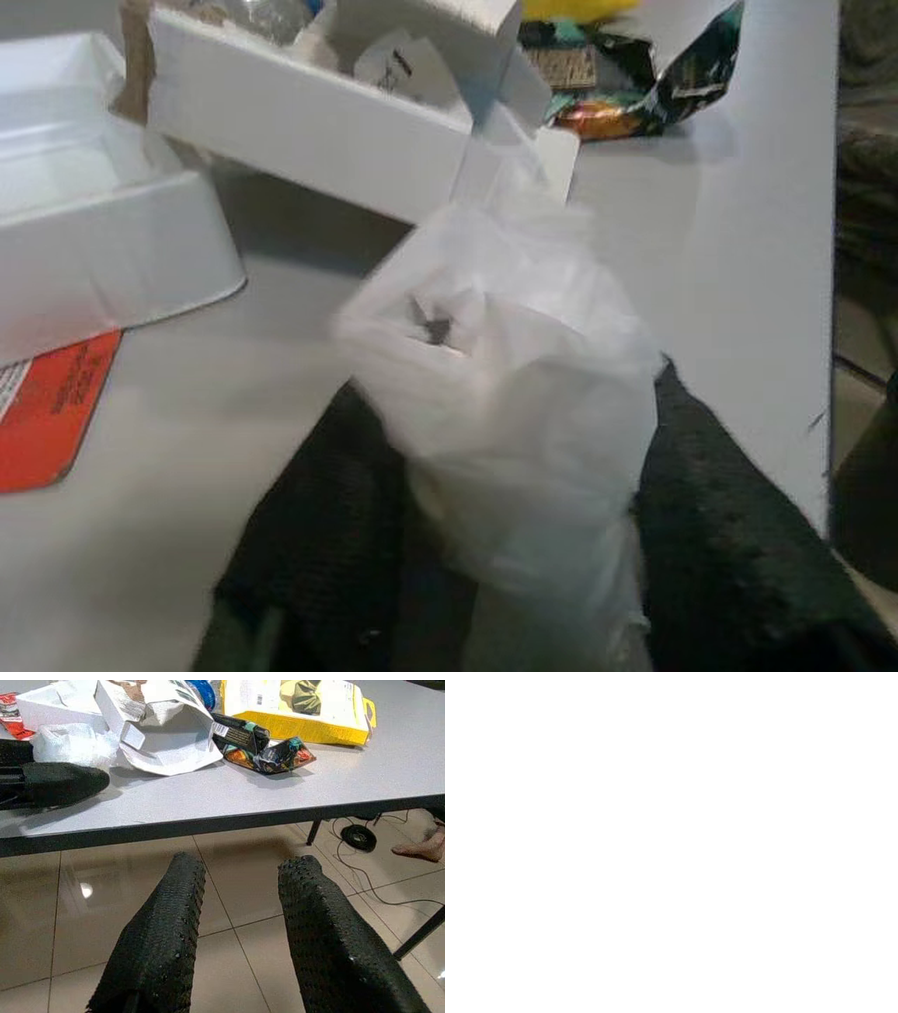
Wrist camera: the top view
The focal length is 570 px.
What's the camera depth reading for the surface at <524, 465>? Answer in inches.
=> 2.4
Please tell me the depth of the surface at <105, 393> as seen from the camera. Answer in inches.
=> 5.0
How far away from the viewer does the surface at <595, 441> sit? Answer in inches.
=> 2.5
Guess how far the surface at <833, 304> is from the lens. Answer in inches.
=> 5.9
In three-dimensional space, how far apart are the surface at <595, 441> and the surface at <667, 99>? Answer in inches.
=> 6.7
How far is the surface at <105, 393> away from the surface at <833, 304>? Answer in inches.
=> 7.1
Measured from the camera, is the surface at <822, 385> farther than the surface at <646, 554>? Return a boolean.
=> true
